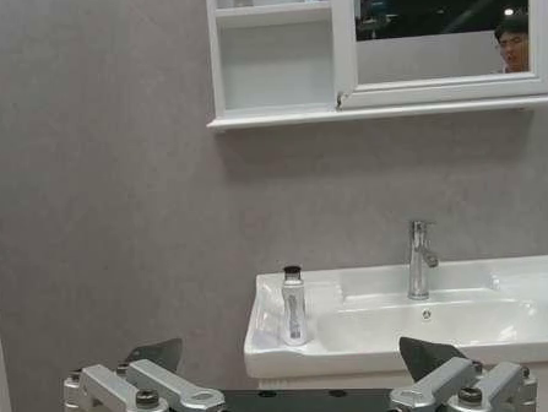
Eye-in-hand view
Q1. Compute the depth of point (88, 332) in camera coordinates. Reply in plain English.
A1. About 4.2 feet.

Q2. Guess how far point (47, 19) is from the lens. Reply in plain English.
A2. Looks like 4.0 feet.

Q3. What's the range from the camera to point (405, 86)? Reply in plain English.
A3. Maybe 3.6 feet.

